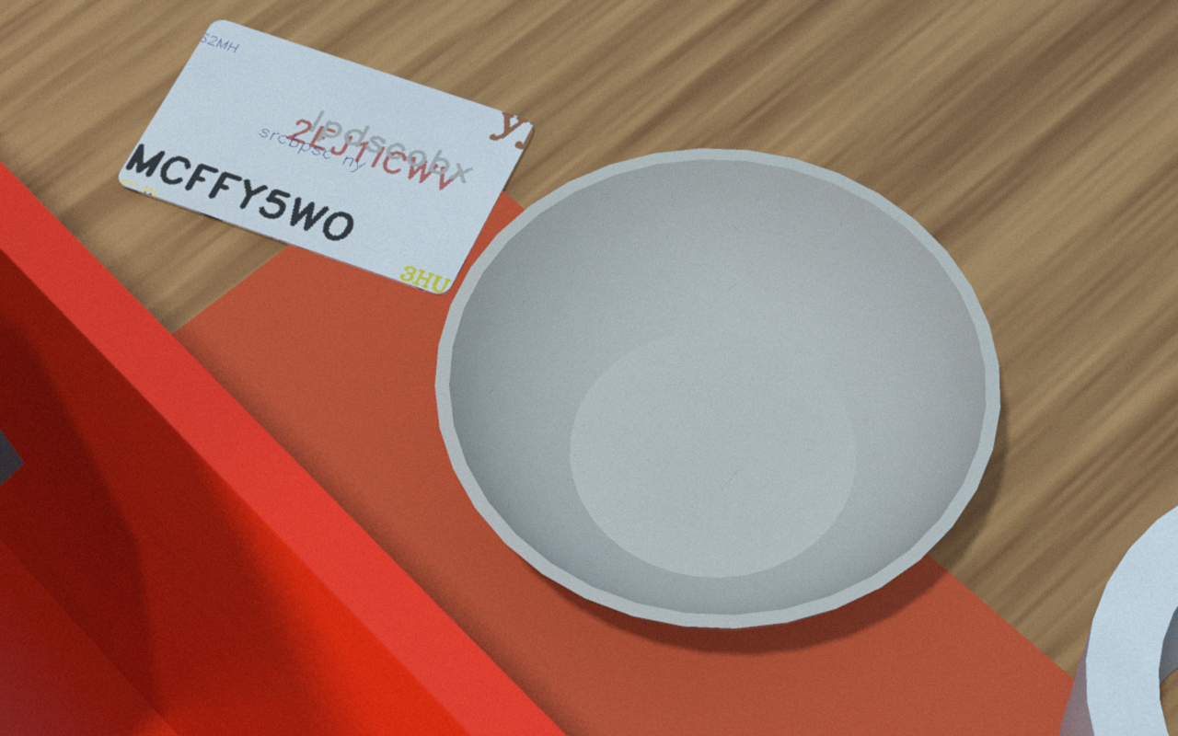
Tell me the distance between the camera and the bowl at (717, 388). Around 0.649 meters.
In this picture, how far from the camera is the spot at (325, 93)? I'd say 0.698 meters.
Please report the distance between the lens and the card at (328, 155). I'd say 0.688 meters.
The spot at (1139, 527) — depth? It's about 0.636 meters away.
